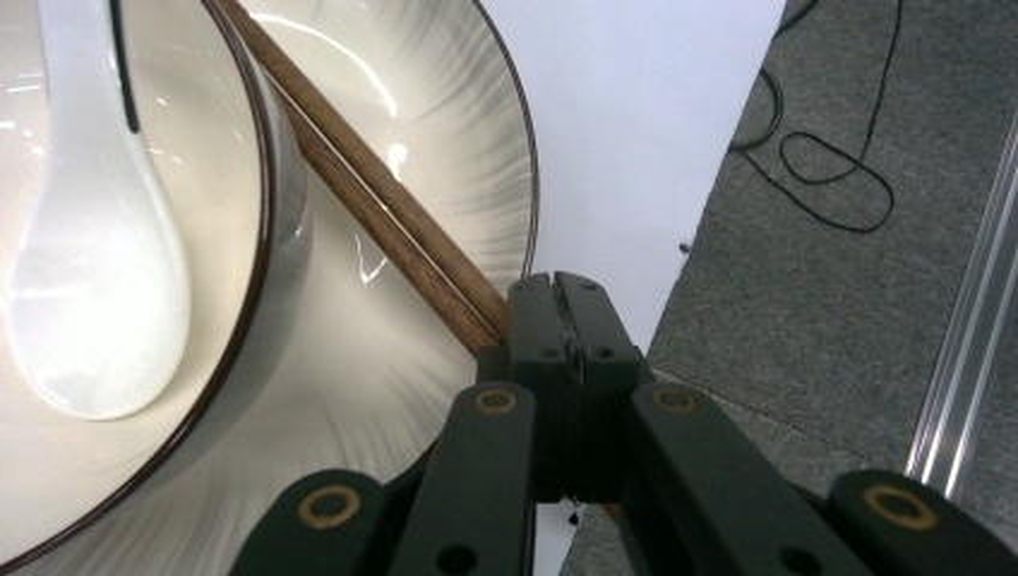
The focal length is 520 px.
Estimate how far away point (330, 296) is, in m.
0.143
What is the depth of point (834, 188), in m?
0.880
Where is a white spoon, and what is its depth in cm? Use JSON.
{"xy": [97, 241], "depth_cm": 11.2}
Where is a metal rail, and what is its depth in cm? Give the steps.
Location: (973, 325)
Edge pixels: (958, 298), (1007, 311)
Size in the image = √((1007 − 958)² + (311 − 298)²) = 51 px
True size ≈ 8.6 cm
Distance from the camera = focal length × true size / size in the image = 520 × 8.6 / 51 = 87.7 cm
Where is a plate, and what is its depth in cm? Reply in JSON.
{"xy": [397, 118], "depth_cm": 15.0}
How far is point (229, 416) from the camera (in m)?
0.090
